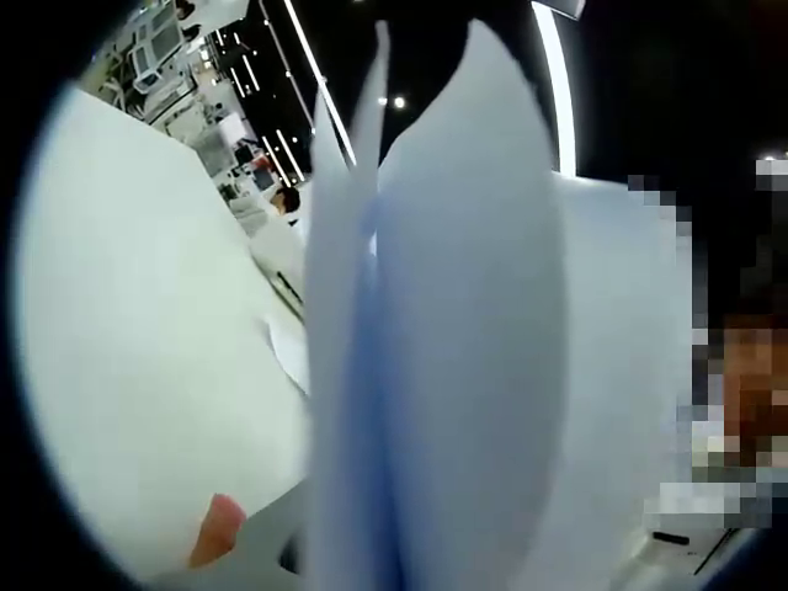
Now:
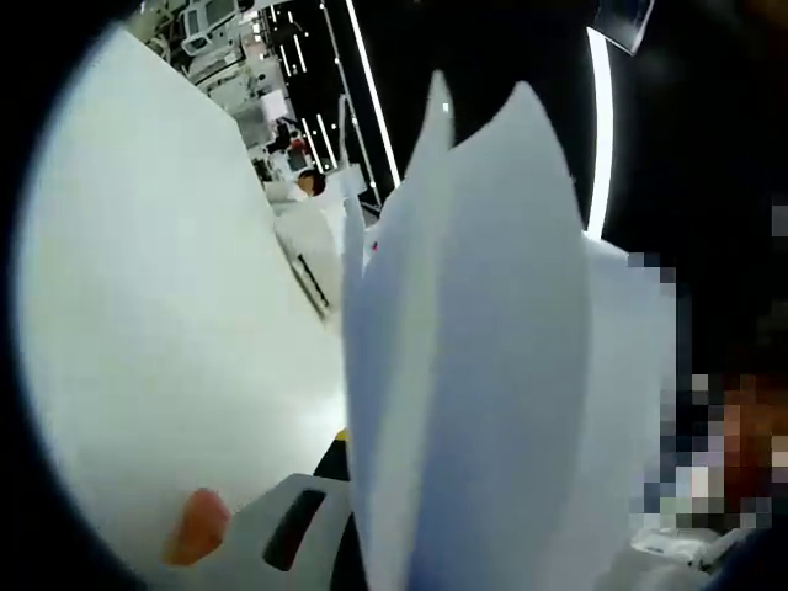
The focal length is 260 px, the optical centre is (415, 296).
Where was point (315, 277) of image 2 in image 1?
[296, 291]
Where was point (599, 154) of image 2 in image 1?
[560, 125]
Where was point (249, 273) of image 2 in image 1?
[229, 298]
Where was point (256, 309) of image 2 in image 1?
[241, 331]
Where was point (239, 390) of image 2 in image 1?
[233, 406]
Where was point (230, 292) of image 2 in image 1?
[214, 318]
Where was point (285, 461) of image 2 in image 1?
[285, 466]
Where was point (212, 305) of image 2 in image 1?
[198, 333]
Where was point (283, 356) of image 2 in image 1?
[274, 371]
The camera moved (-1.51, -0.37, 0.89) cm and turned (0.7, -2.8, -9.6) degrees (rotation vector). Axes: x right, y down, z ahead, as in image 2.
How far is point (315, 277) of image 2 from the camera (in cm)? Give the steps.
Match in image 1: (296, 291)
Lens distortion: too large to triangulate
Estimated depth: about 81.3 cm
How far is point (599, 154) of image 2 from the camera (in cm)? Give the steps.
Match in image 1: (560, 125)
Lens distortion: too large to triangulate
Estimated depth: about 126.7 cm
